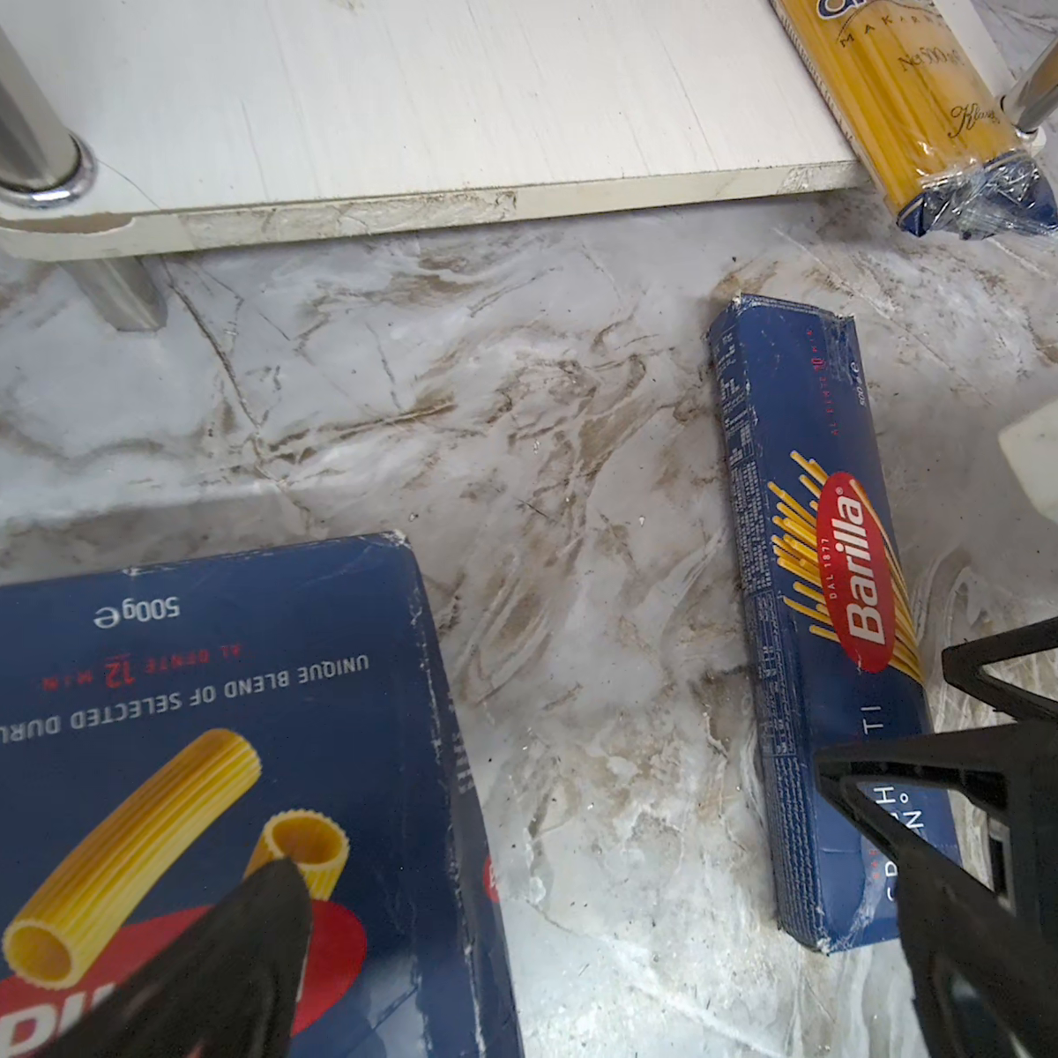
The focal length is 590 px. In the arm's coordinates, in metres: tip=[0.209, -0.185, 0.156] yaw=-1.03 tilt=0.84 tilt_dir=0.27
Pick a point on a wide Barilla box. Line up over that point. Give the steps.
Wide Barilla box: at (830, 626)
Going straight down, the gripper lands at: (495, 819)
Offset right in the picture: about 0.129 m
Offset up in the picture: about 0.069 m
Picture right, in the arm's axes = (cos(yaw), sin(yaw)) = (cos(-1.03), sin(-1.03)) = (0.515, -0.857)
Picture up, in the arm's axes = (-sin(yaw), cos(yaw)) = (0.857, 0.515)
Move = offset right * picture right + offset up * picture up = 0.129 * (0.515, -0.857) + 0.069 * (0.857, 0.515) = (0.126, -0.075) m
Target = tip + move = (0.209, -0.185) + (0.126, -0.075) = (0.335, -0.260) m
Length of the move = sqrt(0.126^2 + (-0.075)^2) = 0.147 m
Already lined up (within 0.02 m)? 0.147 >= 0.02, so no
